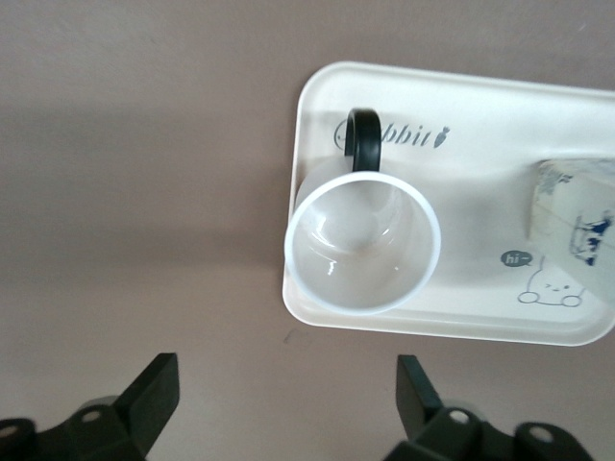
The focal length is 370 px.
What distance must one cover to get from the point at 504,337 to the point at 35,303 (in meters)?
0.44

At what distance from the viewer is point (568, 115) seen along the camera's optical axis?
10.96 inches

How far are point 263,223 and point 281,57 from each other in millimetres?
129

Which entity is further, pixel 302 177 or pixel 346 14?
pixel 302 177

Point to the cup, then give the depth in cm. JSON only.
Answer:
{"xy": [363, 248], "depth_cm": 31.7}

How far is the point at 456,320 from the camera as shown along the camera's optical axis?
1.145ft

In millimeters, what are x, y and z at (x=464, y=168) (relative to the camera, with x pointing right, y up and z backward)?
(122, 52, -294)

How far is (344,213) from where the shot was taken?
30.7 cm

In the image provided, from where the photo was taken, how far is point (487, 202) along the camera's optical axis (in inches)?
12.01

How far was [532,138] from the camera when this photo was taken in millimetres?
285

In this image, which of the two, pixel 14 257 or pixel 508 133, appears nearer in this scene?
pixel 508 133

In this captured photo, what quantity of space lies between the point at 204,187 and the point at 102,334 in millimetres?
186

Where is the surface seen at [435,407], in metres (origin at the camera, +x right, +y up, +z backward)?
(0.039, -0.054, -0.115)

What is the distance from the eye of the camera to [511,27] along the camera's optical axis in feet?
0.85

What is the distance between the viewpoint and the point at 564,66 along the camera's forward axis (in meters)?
0.27

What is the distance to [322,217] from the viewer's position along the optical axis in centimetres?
30.8

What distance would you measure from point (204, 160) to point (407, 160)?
16.1 centimetres
